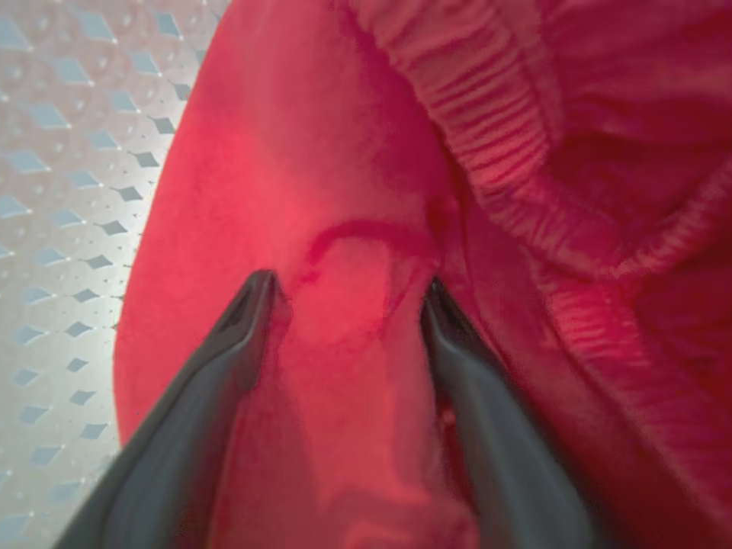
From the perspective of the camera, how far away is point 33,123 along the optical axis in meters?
0.154

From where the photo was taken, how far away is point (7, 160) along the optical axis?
0.537 ft

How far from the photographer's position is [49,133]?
15.3 centimetres

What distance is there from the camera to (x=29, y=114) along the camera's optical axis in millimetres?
153

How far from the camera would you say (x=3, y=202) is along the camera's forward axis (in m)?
0.168

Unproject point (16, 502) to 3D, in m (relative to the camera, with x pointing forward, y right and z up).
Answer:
(0.181, -0.190, -0.125)

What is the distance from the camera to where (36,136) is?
0.508 feet

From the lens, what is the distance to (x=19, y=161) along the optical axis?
0.529 feet

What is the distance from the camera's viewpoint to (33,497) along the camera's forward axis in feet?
0.594

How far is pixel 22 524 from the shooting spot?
181mm
